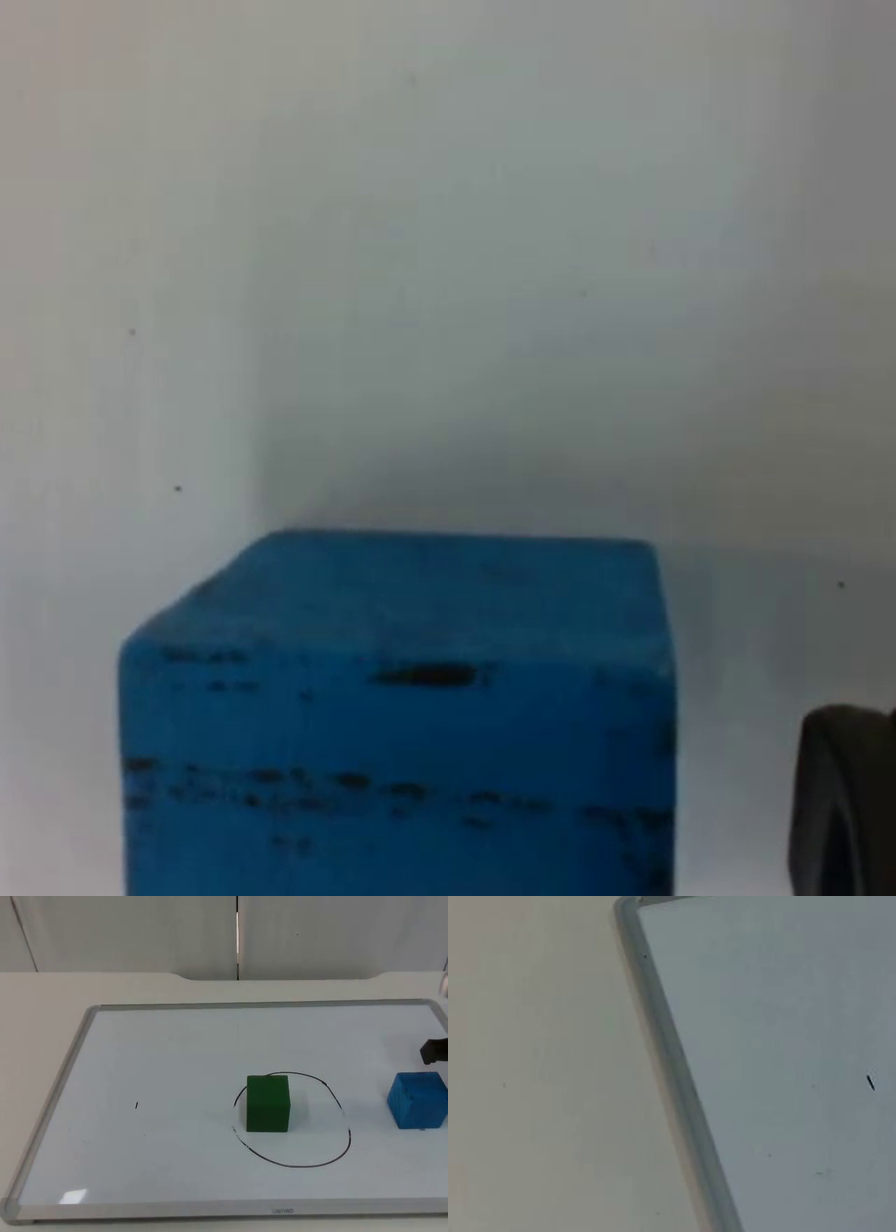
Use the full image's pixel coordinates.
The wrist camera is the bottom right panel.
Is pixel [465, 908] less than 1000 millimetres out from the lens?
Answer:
yes
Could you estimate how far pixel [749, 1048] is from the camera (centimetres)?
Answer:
I'd estimate 52.5 centimetres.
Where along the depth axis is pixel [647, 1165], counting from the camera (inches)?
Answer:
It's about 18.4 inches away.
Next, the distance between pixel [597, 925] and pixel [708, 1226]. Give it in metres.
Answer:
0.283 metres
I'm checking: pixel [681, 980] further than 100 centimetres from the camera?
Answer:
no
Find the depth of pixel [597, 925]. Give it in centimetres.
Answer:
Looks like 62.8 centimetres.
